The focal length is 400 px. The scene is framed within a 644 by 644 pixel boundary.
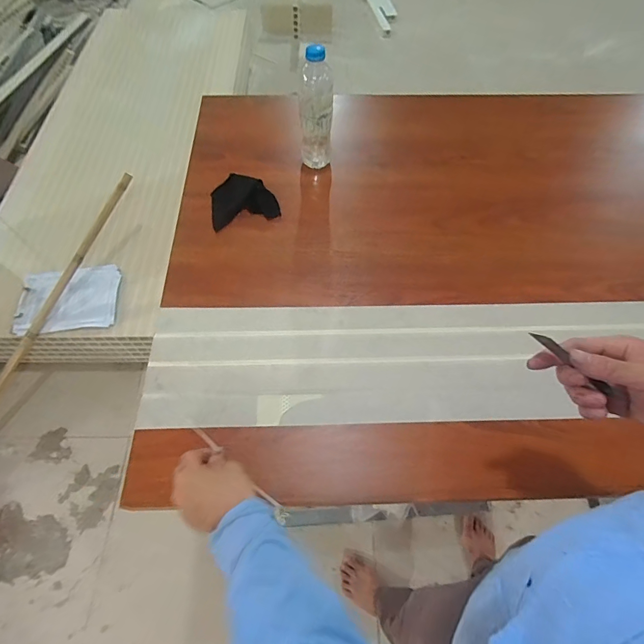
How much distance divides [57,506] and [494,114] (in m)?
1.640

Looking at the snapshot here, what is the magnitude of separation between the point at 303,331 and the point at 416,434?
0.741 feet

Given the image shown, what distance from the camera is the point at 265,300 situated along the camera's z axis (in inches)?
25.88

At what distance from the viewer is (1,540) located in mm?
1199

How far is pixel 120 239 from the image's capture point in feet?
4.777

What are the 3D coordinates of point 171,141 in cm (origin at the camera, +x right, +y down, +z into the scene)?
(-66.6, -80.2, 176.9)

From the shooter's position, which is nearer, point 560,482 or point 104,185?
point 560,482

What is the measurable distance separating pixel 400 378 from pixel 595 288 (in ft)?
1.256

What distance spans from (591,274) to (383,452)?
48.5 centimetres

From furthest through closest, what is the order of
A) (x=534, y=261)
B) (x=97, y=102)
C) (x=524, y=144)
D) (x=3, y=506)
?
1. (x=97, y=102)
2. (x=3, y=506)
3. (x=524, y=144)
4. (x=534, y=261)

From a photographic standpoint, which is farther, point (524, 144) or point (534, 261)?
point (524, 144)

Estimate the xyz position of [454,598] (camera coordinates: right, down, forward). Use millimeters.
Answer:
(199, 416, 599)

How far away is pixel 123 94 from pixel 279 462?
1.935 metres

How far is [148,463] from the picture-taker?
0.535m

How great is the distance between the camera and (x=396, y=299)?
0.666 meters

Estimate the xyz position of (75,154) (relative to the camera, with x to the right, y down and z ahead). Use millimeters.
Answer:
(-1042, -707, 1683)

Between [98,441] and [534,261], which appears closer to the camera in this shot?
[534,261]

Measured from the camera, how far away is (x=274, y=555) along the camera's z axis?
390 millimetres

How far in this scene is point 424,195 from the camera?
0.795 metres

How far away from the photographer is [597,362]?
0.358 metres

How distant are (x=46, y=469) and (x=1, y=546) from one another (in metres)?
0.226

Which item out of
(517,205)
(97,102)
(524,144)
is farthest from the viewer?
(97,102)

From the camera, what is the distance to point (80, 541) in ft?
3.917
